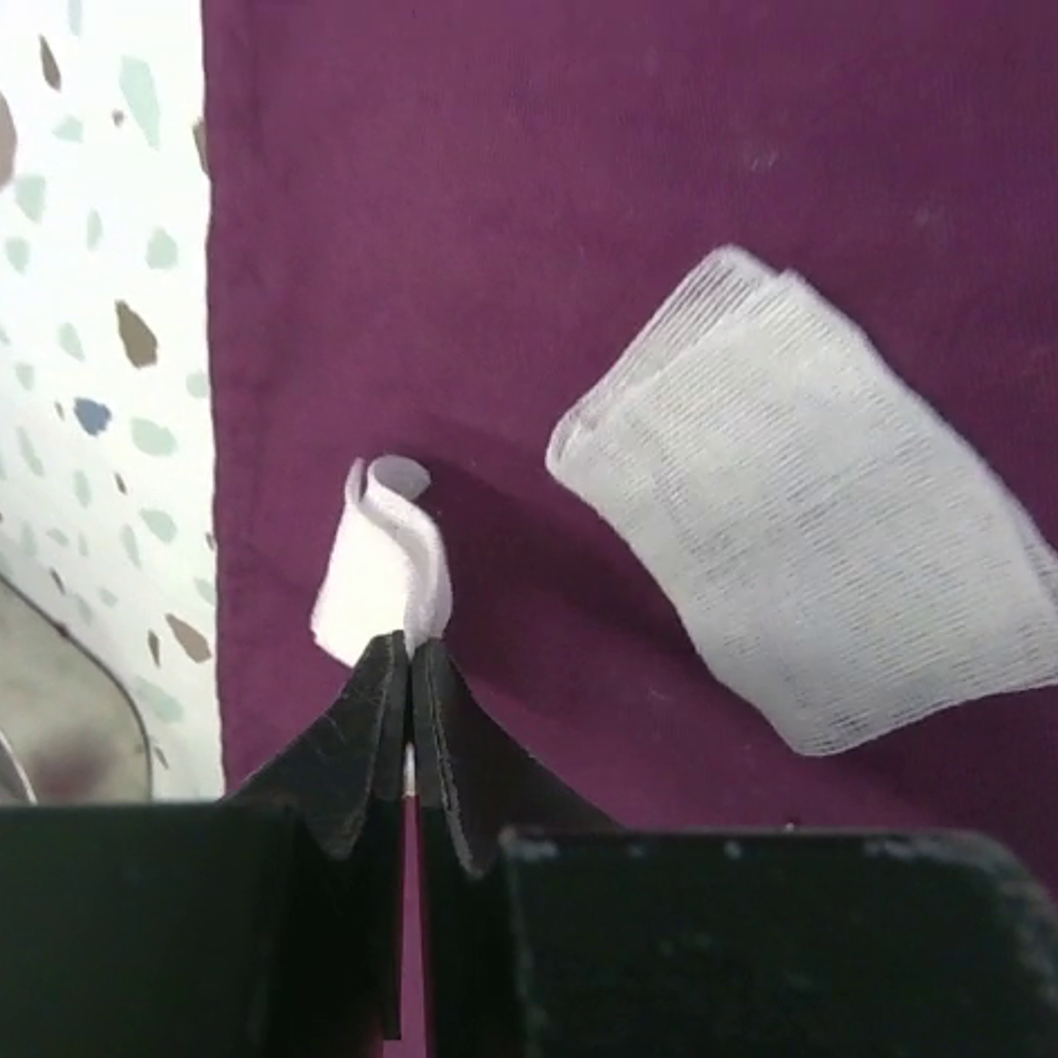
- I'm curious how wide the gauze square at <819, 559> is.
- 50 mm
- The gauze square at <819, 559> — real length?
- 71 mm
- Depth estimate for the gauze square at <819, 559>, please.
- 130 mm
